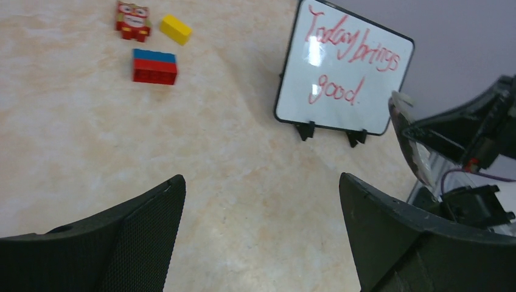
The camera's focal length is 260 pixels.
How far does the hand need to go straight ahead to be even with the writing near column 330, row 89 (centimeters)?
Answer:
The writing near column 330, row 89 is 31.8 centimeters ahead.
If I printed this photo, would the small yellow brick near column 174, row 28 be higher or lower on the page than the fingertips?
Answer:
The small yellow brick near column 174, row 28 is higher in the photo.
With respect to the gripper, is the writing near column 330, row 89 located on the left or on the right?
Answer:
I'd say right.
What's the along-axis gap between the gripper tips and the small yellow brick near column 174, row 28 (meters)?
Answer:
Something like 0.373 meters.
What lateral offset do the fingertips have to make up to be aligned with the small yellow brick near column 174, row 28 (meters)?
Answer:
About 0.155 meters to the left, I think.
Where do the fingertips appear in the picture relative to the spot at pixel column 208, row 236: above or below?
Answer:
The fingertips appear above the spot at pixel column 208, row 236 in the picture.
